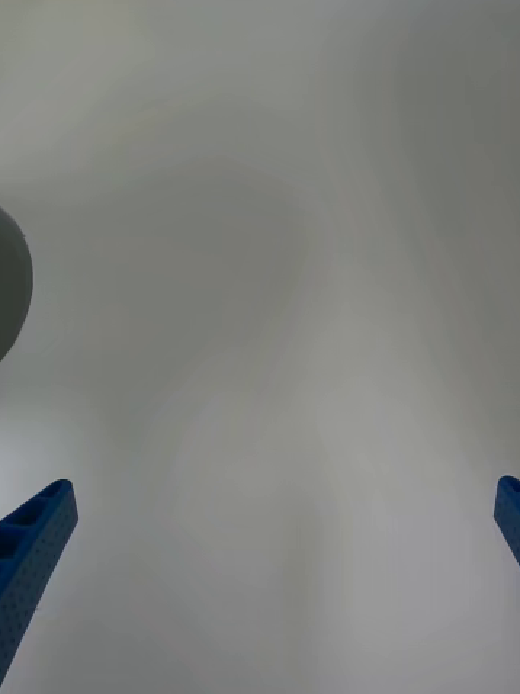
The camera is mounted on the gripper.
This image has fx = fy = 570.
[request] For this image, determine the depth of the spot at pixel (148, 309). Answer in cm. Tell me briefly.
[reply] The camera is 38.5 centimetres from the spot at pixel (148, 309).
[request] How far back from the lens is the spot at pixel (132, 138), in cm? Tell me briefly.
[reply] Looks like 41.6 centimetres.
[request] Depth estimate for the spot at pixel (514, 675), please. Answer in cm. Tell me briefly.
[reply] 31.0 centimetres.
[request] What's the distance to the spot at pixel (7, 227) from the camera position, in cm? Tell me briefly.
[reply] 38.2 centimetres from the camera.
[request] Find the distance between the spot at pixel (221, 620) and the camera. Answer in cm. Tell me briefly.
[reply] The spot at pixel (221, 620) sits about 33.7 centimetres away.
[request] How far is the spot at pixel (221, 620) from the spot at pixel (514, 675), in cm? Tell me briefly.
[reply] About 16.7 centimetres apart.
